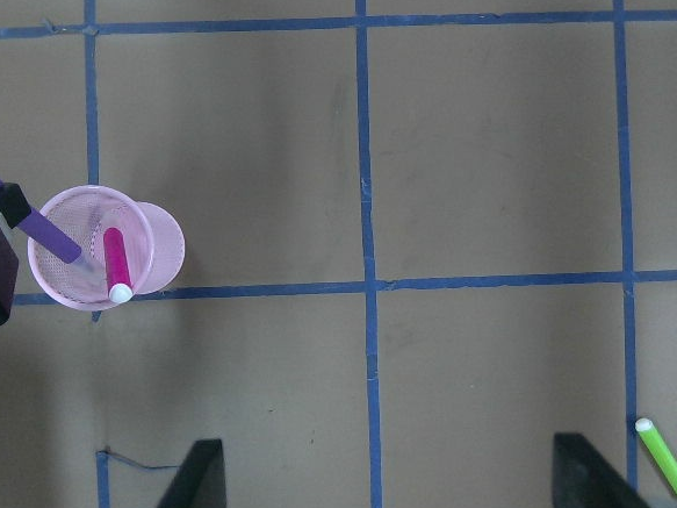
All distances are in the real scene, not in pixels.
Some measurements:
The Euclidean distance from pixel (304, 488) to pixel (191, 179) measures 29.9 cm.
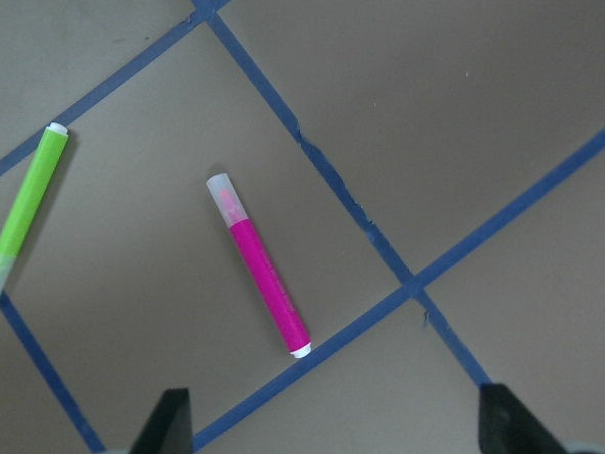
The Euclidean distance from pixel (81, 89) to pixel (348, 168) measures 18.7 cm.
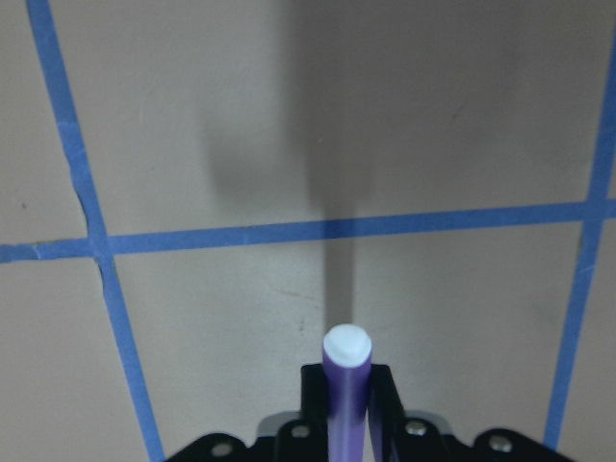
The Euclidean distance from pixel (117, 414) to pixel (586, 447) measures 28.8 cm.
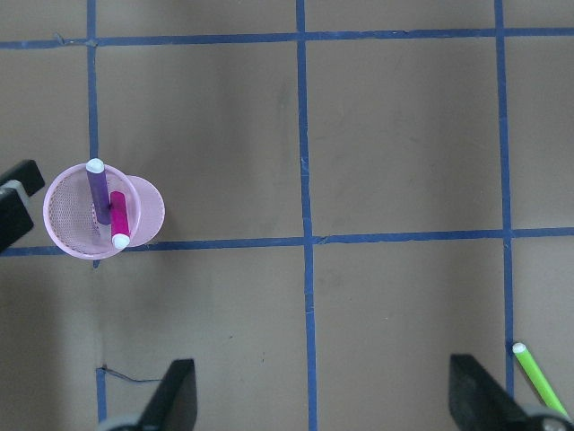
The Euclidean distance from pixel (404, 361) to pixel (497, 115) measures 31.3 cm.
